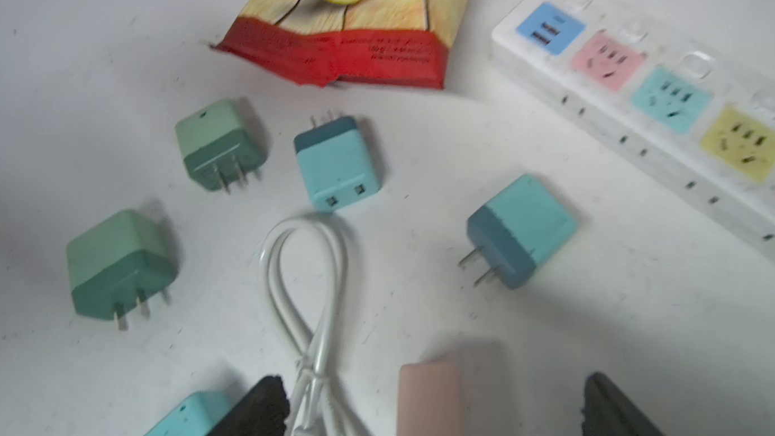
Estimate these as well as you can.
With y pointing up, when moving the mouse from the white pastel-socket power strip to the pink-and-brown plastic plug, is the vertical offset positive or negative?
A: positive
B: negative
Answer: B
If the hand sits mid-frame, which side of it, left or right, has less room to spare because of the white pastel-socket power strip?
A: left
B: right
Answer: B
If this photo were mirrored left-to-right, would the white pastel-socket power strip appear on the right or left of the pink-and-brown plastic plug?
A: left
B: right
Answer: A
